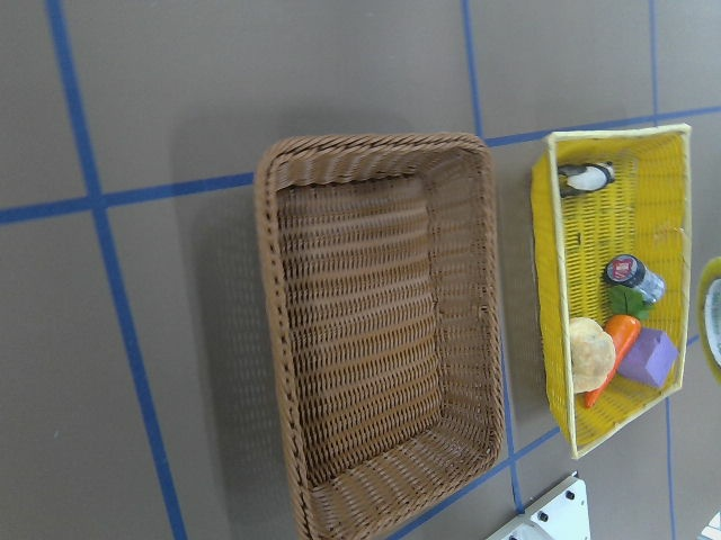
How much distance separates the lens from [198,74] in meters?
0.407

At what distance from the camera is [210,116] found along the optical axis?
16.32 inches

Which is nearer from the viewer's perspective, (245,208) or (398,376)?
(245,208)

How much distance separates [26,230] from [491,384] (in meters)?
0.432

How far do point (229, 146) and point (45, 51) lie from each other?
13.7 cm

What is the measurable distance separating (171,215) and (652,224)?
2.230 ft

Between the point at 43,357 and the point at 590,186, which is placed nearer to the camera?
the point at 43,357

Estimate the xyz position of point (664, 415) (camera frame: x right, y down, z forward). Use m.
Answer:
(0.521, 0.247, 0.895)

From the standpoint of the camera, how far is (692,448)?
0.970m

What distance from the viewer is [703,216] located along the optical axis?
92.6cm

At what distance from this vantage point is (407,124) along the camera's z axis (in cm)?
52.9

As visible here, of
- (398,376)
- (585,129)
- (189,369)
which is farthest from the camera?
(585,129)

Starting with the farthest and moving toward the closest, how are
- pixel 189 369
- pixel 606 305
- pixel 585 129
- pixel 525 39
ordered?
pixel 606 305 > pixel 585 129 > pixel 525 39 > pixel 189 369

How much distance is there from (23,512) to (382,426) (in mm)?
307

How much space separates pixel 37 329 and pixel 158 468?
144 millimetres

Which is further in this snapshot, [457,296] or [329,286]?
[457,296]

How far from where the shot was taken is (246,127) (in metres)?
0.432

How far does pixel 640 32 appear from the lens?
75.6cm

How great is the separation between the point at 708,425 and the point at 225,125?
3.455ft

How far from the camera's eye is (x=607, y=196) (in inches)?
28.87

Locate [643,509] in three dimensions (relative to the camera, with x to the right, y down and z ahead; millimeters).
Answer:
(479, 401, 881)

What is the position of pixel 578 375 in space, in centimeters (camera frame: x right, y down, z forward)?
(28.4, 13.5, 68.2)

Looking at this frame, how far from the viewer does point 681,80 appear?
0.838 m
